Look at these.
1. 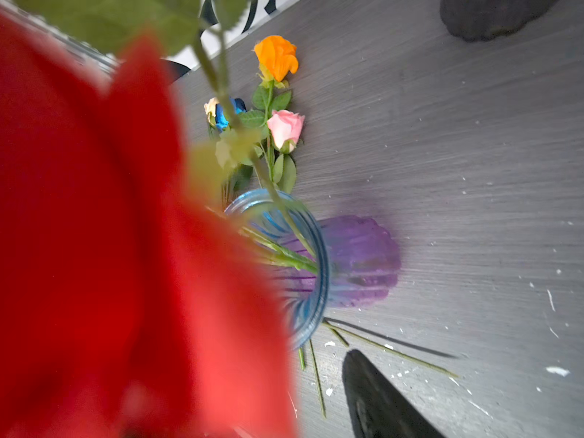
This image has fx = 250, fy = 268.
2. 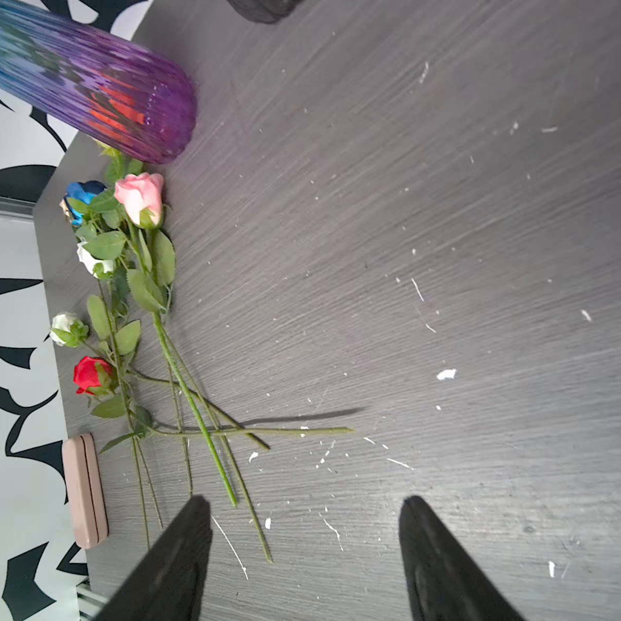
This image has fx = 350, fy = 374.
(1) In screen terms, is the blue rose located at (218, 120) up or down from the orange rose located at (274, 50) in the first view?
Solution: down
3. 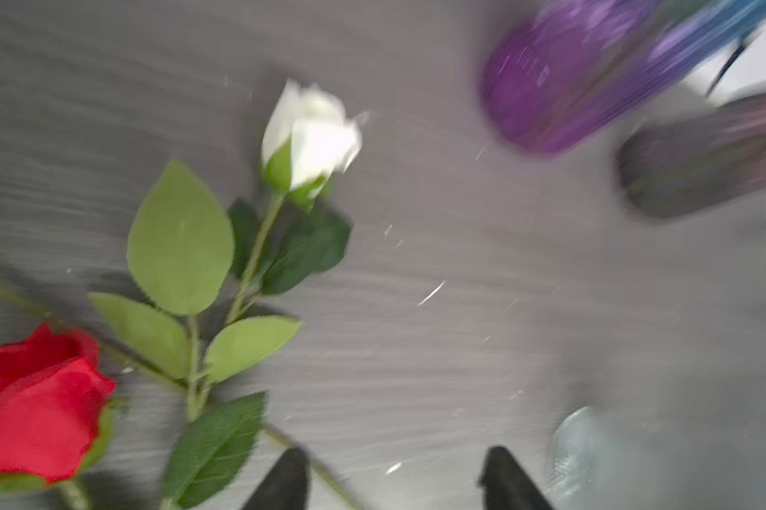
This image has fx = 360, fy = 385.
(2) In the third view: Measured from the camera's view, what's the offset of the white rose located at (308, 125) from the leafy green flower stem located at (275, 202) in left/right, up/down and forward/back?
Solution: 2.3cm right, 3.7cm up, 1.6cm back
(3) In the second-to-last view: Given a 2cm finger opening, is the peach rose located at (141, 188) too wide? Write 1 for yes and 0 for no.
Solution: 1
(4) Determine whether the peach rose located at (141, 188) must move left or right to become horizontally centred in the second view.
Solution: right
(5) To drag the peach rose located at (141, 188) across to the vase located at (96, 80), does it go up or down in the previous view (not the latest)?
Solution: up
